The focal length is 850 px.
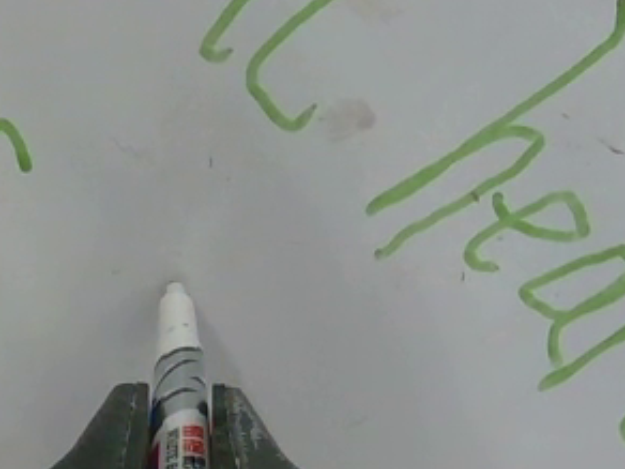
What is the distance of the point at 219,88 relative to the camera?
168mm

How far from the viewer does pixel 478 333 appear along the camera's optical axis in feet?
0.61

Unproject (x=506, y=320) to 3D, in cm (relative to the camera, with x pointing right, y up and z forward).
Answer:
(4.1, -1.9, 18.7)

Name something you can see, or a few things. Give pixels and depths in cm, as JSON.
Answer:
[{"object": "marker", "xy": [178, 418], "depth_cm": 12.8}]

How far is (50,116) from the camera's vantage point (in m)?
0.17

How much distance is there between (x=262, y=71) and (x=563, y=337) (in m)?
0.09

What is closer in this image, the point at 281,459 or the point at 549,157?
the point at 281,459

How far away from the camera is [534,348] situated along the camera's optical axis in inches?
7.45

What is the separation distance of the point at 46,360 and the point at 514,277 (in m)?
0.10

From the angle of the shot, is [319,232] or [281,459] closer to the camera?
[281,459]

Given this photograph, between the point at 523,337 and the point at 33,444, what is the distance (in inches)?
4.42

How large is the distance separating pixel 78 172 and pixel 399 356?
0.08 meters

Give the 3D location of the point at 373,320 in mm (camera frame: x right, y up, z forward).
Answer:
(13, -19, 184)

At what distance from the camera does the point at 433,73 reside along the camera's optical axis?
0.557 feet

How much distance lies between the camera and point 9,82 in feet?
0.54

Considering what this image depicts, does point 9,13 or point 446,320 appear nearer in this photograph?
point 9,13

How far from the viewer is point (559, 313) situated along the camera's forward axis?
187 mm

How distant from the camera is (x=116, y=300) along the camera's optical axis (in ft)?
0.59
